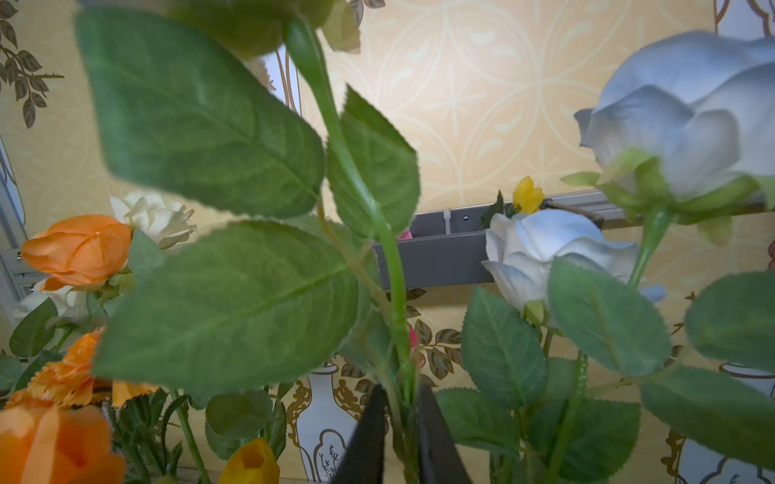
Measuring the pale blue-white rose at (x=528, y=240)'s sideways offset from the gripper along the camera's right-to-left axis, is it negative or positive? negative
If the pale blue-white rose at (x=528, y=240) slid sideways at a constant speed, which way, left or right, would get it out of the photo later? left
